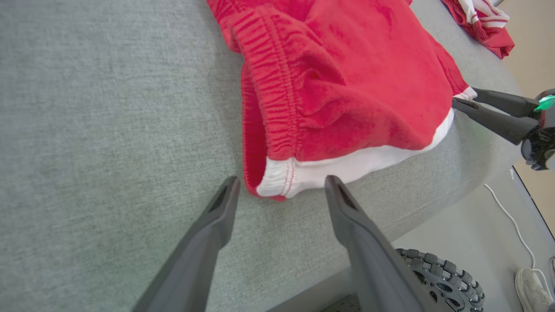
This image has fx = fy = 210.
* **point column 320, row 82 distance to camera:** 10.1 centimeters.
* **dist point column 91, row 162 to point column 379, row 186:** 17.6 centimeters.
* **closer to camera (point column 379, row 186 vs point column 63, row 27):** Point column 63, row 27.
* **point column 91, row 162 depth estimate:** 8.7 centimeters.
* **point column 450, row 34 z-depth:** 29.4 centimeters.
